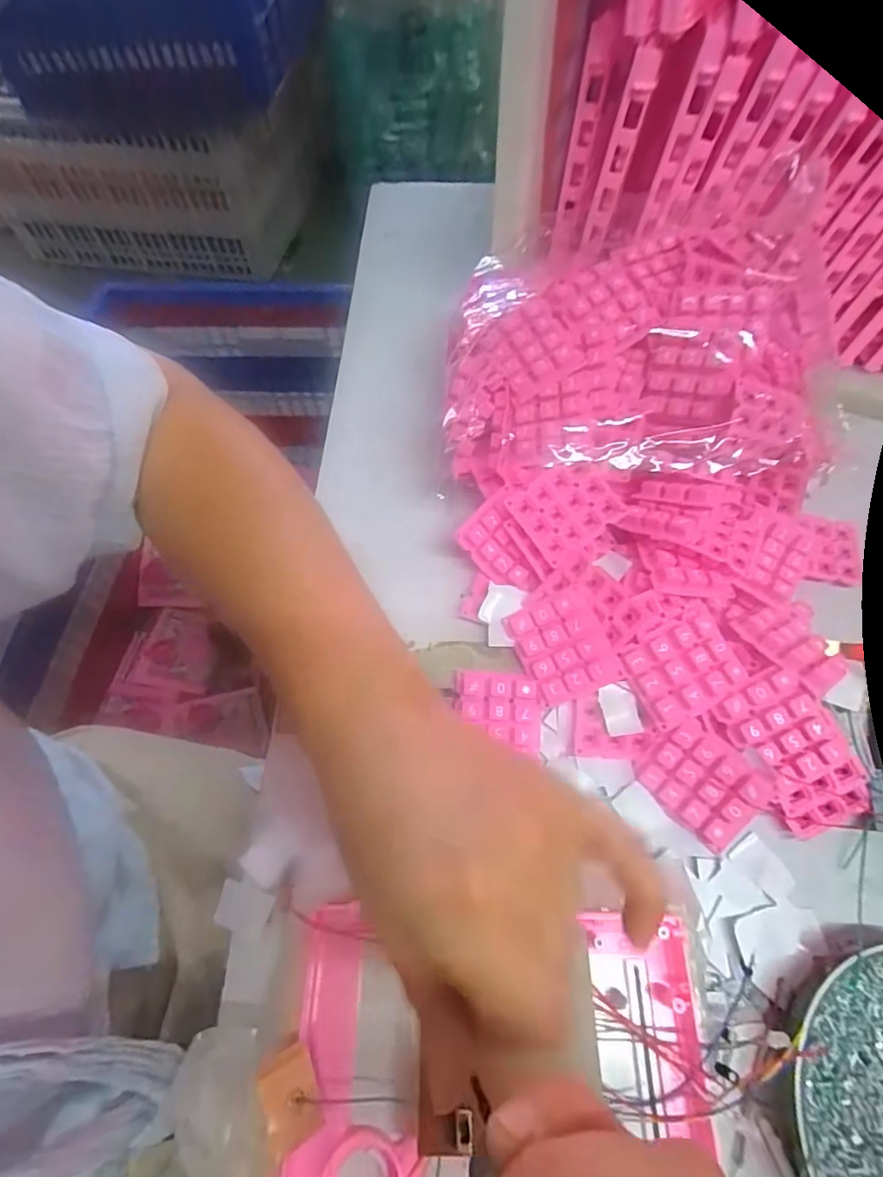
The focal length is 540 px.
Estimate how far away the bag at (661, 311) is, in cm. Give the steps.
Edges: (453, 345), (833, 345)
True span ≈ 25.3 cm
Span in pixels = 833 − 453 = 380 px
Distance = focal length × true span / span in pixels = 540 × 25.3 / 380 = 36.0 cm
